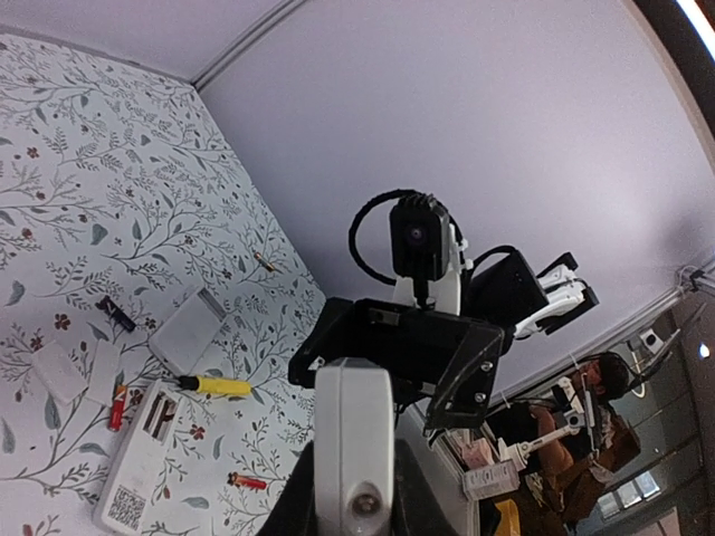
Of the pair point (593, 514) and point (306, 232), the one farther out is point (593, 514).
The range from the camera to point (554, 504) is 310.6 centimeters.
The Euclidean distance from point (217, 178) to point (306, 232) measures 24.1 centimeters.
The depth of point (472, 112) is 70.7 centimeters.
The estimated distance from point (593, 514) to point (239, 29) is 578.0 centimeters.
